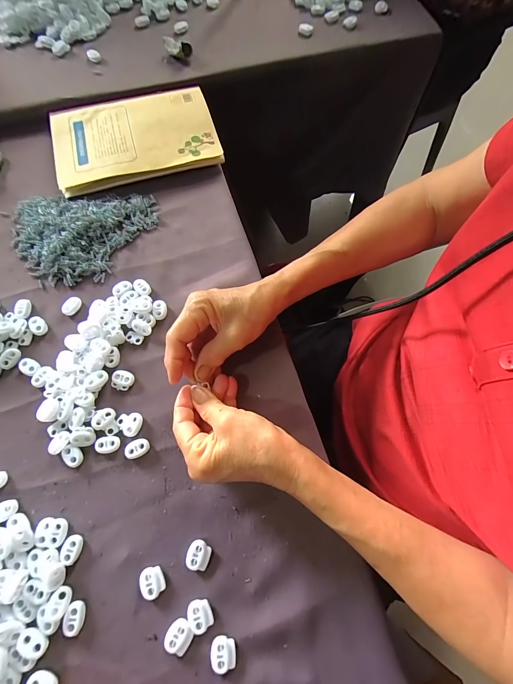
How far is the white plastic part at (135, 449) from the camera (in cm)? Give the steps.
Edge pixels: (124, 455), (149, 442)
True span ≈ 2.6 cm
Apparent span = √((149 - 124)² + (455 - 442)²) = 28 px
Focal length ≈ 300 px
Distance from the camera = focal length · true span / apparent span = 300 · 2.6 / 28 = 27.9 cm
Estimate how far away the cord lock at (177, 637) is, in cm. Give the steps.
Edge pixels: (186, 619), (169, 654)
True span ≈ 3.1 cm
Apparent span = √((186 - 169)² + (654 - 619)²) = 39 px
Distance from the camera = focal length · true span / apparent span = 300 · 3.1 / 39 = 23.8 cm
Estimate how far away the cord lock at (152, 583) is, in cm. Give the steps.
Edge pixels: (152, 566), (152, 600)
True span ≈ 2.9 cm
Apparent span = 600 - 566 = 34 px
Distance from the camera = focal length · true span / apparent span = 300 · 2.9 / 34 = 25.6 cm
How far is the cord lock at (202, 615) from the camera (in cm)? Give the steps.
Edge pixels: (199, 599), (199, 635)
True span ≈ 2.9 cm
Apparent span = 635 - 599 = 36 px
Distance from the camera = focal length · true span / apparent span = 300 · 2.9 / 36 = 24.2 cm
